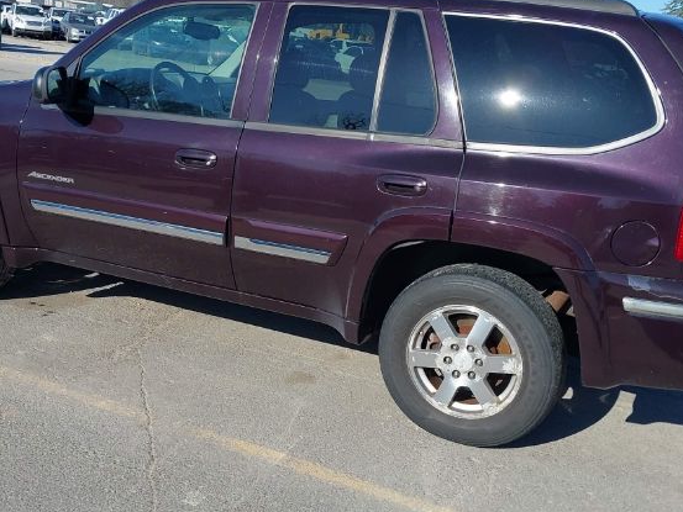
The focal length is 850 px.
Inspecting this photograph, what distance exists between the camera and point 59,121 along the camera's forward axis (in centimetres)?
455

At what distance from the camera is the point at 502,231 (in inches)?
140

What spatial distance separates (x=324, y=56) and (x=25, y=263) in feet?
7.13

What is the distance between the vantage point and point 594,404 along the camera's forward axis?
4391 mm

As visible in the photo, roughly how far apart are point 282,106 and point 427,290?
1.13 metres

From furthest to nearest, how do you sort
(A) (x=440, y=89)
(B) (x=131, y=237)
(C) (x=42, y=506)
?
1. (B) (x=131, y=237)
2. (A) (x=440, y=89)
3. (C) (x=42, y=506)

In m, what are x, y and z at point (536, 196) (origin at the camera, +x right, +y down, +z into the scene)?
(0.80, -0.24, 3.49)

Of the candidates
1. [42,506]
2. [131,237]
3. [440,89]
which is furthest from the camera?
[131,237]

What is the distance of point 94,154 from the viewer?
4450mm

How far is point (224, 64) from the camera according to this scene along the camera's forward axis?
169 inches

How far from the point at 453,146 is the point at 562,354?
1006 millimetres

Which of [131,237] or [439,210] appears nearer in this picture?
[439,210]

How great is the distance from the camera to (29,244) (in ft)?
15.8

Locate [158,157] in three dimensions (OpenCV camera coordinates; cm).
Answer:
(-91, -49, 426)

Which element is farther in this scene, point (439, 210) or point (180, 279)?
point (180, 279)

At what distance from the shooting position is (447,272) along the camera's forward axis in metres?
3.80

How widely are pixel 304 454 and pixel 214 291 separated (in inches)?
44.3

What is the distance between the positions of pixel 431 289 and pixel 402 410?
62 centimetres

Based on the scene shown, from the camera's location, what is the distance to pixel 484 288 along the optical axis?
364 centimetres

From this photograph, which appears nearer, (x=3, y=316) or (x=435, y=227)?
(x=435, y=227)

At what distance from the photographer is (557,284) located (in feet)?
12.6

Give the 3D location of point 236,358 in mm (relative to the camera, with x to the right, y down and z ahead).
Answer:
(-563, 550, 4569)

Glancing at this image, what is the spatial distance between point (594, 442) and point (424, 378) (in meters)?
0.87
